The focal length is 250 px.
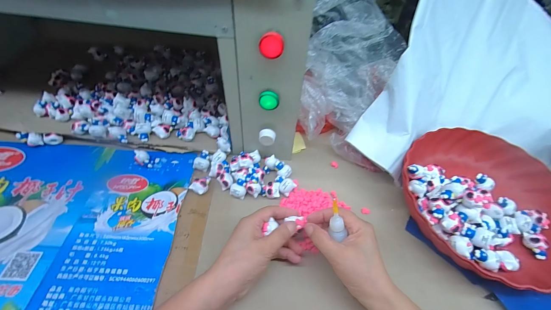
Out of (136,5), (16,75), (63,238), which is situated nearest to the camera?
(136,5)

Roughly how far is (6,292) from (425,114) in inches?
25.49

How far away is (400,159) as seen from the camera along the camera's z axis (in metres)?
0.397

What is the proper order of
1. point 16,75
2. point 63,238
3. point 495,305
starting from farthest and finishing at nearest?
1. point 16,75
2. point 63,238
3. point 495,305

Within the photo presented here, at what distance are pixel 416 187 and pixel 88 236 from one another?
48.3 cm

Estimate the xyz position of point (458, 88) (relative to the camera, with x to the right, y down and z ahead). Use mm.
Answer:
(338, -122, 460)

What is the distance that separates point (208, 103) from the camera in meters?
0.485

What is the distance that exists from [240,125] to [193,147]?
0.349ft

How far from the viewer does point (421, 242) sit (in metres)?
0.362

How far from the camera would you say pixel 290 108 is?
365mm

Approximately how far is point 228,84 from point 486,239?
1.324ft

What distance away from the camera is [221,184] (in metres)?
0.403

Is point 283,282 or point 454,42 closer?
point 283,282

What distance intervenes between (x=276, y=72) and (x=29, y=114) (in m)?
0.486

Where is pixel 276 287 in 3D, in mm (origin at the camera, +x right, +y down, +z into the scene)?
(1, 166, 313)

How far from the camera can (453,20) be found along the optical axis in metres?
0.455

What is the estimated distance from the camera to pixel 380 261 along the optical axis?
0.281 meters

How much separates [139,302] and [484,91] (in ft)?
2.148

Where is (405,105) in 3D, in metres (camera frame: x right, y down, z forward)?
(0.207, -0.079, 0.396)

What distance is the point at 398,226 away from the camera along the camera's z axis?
1.259 feet

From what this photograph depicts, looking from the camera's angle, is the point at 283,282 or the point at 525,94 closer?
the point at 283,282

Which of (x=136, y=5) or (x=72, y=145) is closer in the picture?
(x=136, y=5)

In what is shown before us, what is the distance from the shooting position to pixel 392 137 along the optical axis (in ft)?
1.340
